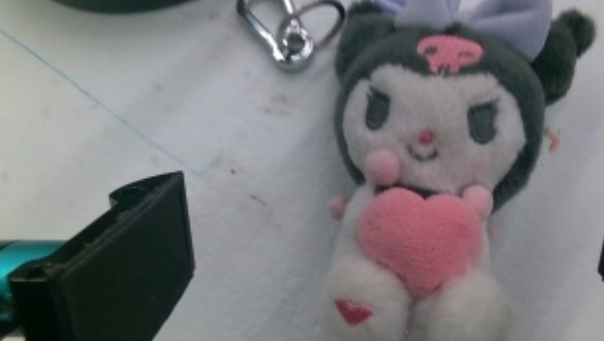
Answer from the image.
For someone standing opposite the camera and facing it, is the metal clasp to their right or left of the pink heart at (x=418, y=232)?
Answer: right
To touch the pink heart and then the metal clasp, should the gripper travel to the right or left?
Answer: left
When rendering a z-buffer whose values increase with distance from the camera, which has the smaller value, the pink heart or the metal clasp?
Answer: the pink heart
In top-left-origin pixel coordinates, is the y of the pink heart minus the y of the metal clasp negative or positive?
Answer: positive
